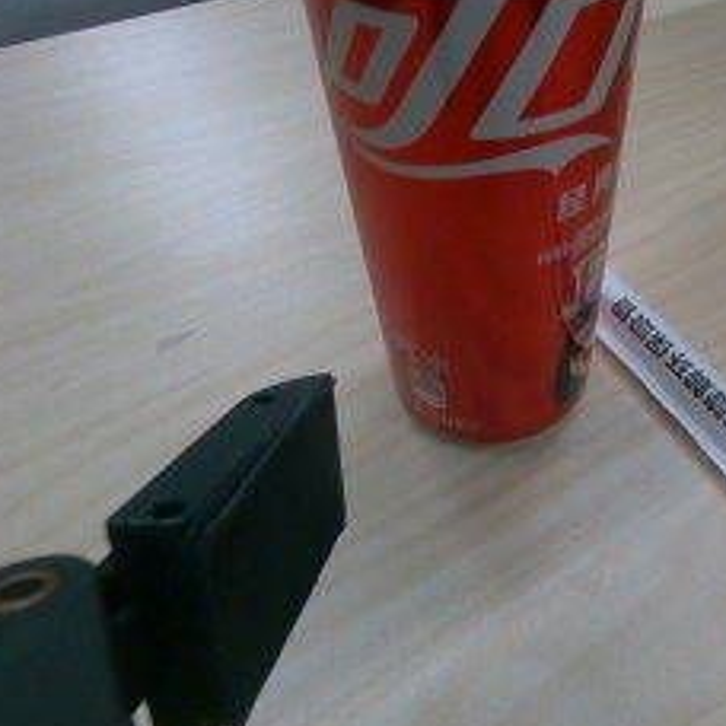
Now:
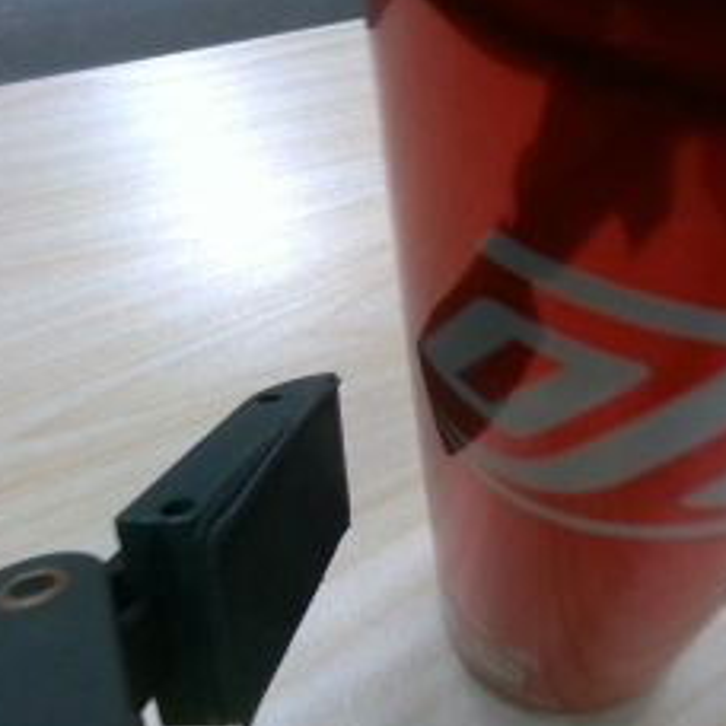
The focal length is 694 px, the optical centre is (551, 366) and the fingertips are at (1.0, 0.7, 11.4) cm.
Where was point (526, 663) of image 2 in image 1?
[444, 372]
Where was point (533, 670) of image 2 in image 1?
[450, 380]
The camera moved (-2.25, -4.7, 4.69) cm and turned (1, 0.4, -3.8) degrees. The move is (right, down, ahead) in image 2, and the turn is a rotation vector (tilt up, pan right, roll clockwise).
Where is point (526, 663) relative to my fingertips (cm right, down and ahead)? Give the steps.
Match in image 1: (444, 372)
Lens distortion: small
Without the rotation = (444, 372) rotated by (-1, -0.4, 3.8) degrees = (438, 377)
Disparity in y = 377 − 663 = -286 px
Pixels from centre = 377 − 366 = 11 px
Depth = (focal length × move down − pixels from centre × move ahead) ÷ disparity = (694 × (-4.7) − 11 × 4.69) ÷ (-286) = (-3261.8 − 51.59) ÷ (-286) = -3313.39 ÷ (-286) = 11.6 cm
Right of the camera = (x − centre x) × depth ÷ focal length = (526 − 551) × 11.6 ÷ 694 = -0.4 cm
Down from the camera = (y − centre y) × depth ÷ focal length = (663 − 366) × 11.6 ÷ 694 = 5.0 cm
From the fingertips = (right, down, depth) − fingertips = (-0.4, 5.0, 11.6) − (1.0, 0.7, 11.4) = (-1.4, 4.3, 0.2) cm
Between the fingers? no
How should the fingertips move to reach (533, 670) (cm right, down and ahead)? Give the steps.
Match in image 1: (450, 380)
Lens distortion: small
Without the rotation = (450, 380) rotated by (-1, -0.4, 3.8) degrees = (444, 385)
Disparity in y = 385 − 670 = -285 px
Pixels from centre = 385 − 366 = 19 px
Depth = (focal length × move down − pixels from centre × move ahead) ÷ disparity = (694 × (-4.7) − 19 × 4.69) ÷ (-285) = (-3261.8 − 89.11) ÷ (-285) = -3350.91 ÷ (-285) = 11.8 cm
Right of the camera = (x − centre x) × depth ÷ focal length = (533 − 551) × 11.8 ÷ 694 = -0.3 cm
Down from the camera = (y − centre y) × depth ÷ focal length = (670 − 366) × 11.8 ÷ 694 = 5.2 cm
From the fingertips = (right, down, depth) − fingertips = (-0.3, 5.2, 11.8) − (1.0, 0.7, 11.4) = (-1.3, 4.5, 0.4) cm
Between the fingers? no
